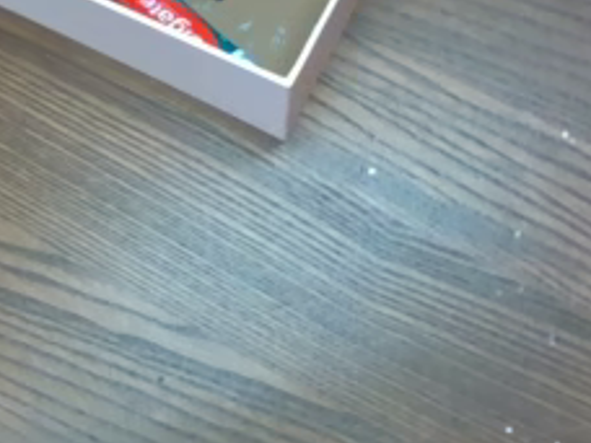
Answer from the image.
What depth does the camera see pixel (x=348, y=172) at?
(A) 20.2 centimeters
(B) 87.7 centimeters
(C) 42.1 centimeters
(C)
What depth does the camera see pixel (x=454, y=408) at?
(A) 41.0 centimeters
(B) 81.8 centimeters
(A)
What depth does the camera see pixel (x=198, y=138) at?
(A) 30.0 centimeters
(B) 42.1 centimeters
(B)
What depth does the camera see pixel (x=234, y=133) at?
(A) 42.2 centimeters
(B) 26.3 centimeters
(A)
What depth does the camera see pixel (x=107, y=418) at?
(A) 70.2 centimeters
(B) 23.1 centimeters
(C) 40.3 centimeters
(C)
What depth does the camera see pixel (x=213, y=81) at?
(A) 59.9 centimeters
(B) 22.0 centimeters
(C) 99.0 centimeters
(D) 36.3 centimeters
(D)
